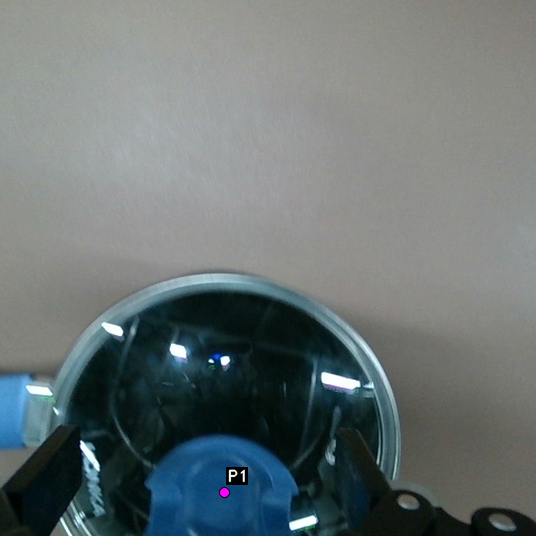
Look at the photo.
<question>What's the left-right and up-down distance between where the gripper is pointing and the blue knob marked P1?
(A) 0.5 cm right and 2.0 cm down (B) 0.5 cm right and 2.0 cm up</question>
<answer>(A)</answer>
